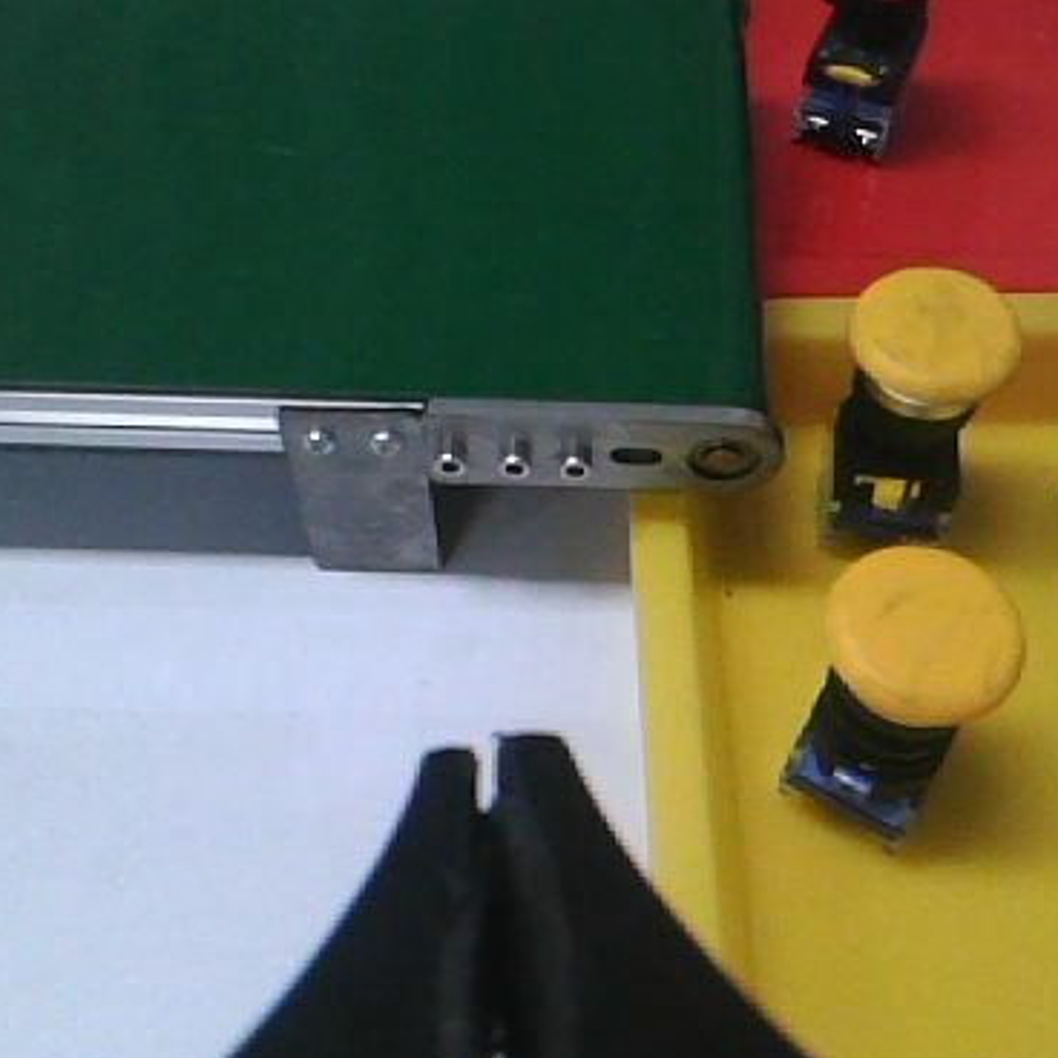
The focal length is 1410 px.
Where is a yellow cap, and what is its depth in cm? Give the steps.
Location: (924, 636)
Edges: (826, 636), (1022, 636)
Size in pixels = 1022 − 826 = 196 px
Actual size ≈ 3.6 cm
Depth = focal length × actual size / size in pixels = 1410 × 3.6 / 196 = 25.9 cm
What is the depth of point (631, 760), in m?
0.343
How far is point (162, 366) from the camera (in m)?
0.325
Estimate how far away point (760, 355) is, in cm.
32.6
